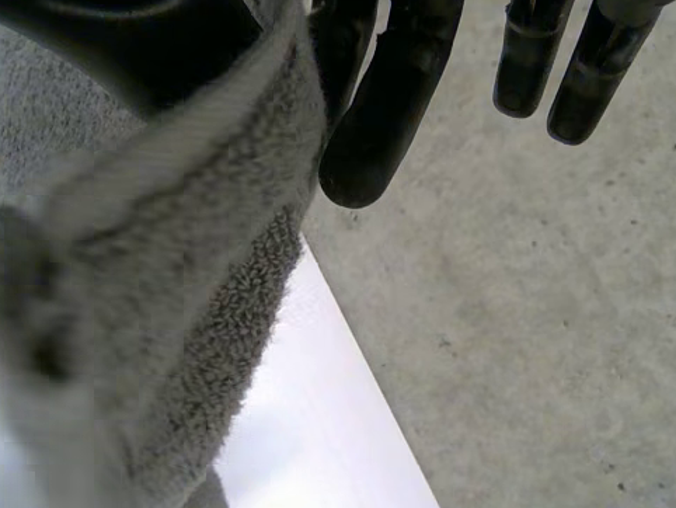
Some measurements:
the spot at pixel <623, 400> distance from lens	60.6 centimetres.
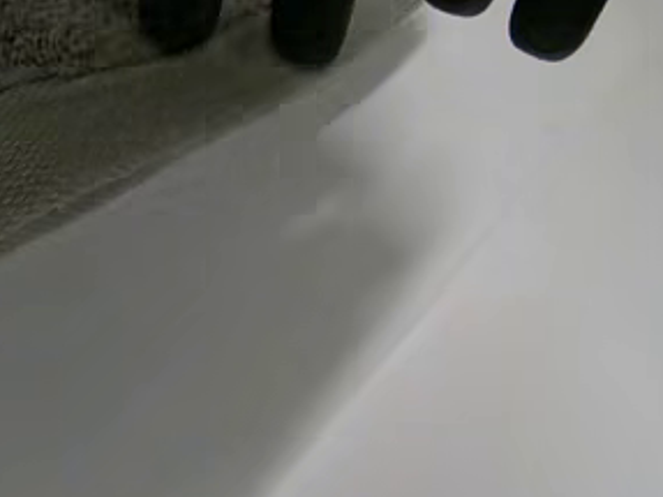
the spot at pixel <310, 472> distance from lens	16.7 centimetres.
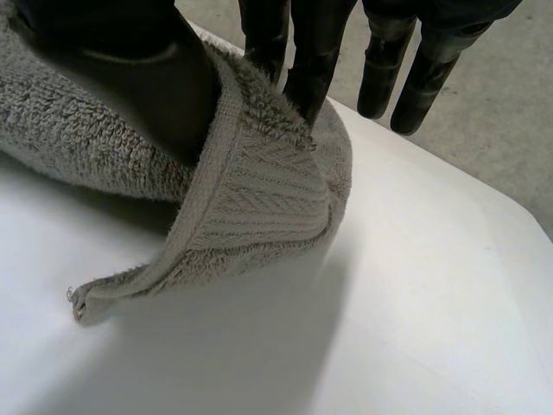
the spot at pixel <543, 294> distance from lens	32.5 centimetres.
